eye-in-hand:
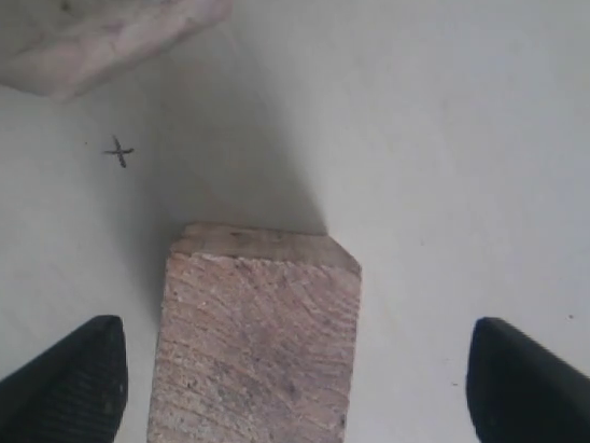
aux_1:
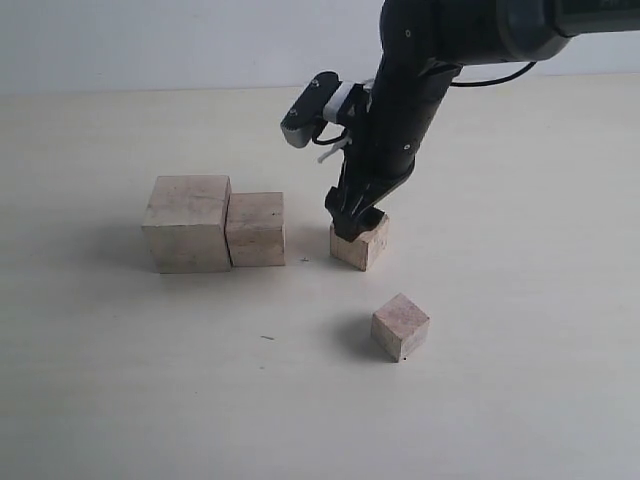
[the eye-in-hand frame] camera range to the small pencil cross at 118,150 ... 17.3 centimeters
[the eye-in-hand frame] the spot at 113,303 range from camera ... 17.9 centimeters
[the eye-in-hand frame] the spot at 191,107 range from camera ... 17.3 centimeters
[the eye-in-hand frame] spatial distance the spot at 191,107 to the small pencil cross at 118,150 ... 2.7 centimeters
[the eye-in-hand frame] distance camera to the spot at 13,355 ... 17.8 centimeters
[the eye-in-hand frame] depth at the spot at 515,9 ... 17.8 centimeters
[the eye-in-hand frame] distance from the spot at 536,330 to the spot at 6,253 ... 18.4 centimeters
